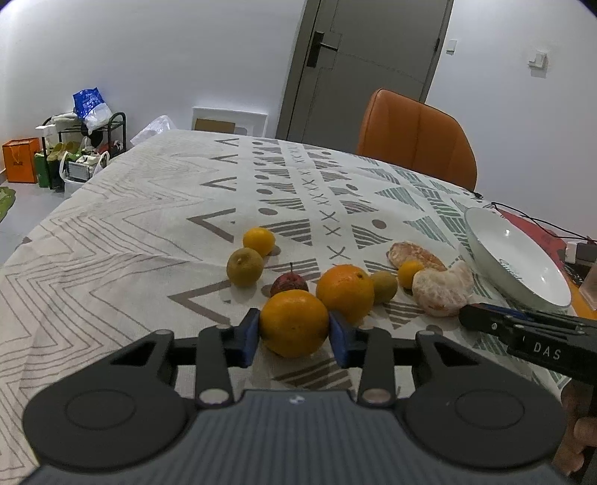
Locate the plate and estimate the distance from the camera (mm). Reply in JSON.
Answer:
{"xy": [514, 257], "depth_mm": 335}

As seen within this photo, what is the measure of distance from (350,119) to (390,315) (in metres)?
1.646

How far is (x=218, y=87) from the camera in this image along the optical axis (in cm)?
139.2

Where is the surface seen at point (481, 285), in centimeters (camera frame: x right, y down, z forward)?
(20.9, 4.2, 26.1)

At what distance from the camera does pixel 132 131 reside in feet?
4.772

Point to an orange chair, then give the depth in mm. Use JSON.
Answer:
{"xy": [416, 137], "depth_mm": 771}

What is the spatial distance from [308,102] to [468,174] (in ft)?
3.560

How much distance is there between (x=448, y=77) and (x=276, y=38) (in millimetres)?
1044

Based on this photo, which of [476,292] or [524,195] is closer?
[476,292]

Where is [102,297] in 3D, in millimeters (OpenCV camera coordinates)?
(-131, 33, 153)

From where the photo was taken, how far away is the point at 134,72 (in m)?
1.230

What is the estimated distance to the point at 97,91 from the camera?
1.209 metres

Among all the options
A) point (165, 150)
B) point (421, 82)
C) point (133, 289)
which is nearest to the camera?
point (133, 289)

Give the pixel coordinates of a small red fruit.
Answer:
(288, 283)

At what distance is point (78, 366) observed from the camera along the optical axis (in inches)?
4.37

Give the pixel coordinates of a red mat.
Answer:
(537, 232)

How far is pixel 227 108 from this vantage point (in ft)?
4.844

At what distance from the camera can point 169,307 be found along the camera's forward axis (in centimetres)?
16.4

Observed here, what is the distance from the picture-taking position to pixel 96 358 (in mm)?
119

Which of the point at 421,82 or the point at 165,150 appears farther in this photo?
the point at 421,82

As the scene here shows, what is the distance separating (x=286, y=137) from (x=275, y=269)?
1577 millimetres
